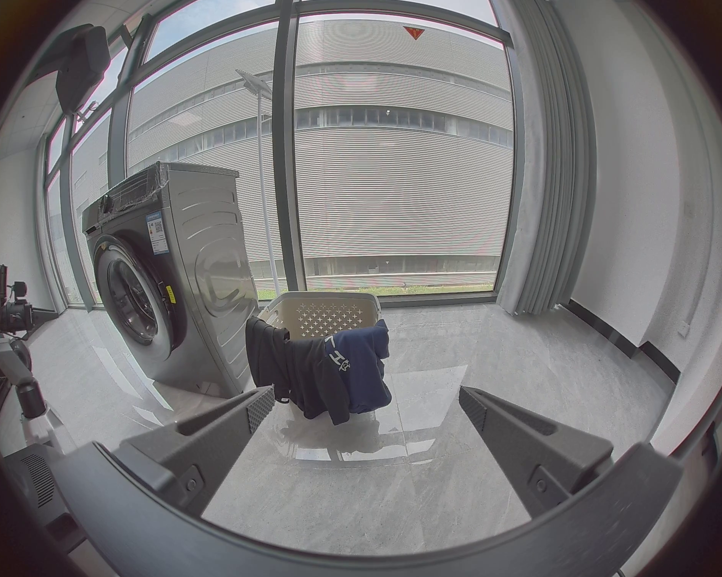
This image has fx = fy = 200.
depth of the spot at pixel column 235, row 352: 26.1 inches.
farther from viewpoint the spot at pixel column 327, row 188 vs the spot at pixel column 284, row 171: The spot at pixel column 327, row 188.
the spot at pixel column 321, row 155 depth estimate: 38.6 inches.
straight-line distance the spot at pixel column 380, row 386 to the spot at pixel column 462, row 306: 41.7 inches.
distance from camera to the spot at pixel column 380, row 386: 19.6 inches.
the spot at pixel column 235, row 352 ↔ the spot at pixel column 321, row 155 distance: 42.5 inches.
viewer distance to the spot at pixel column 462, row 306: 51.6 inches.
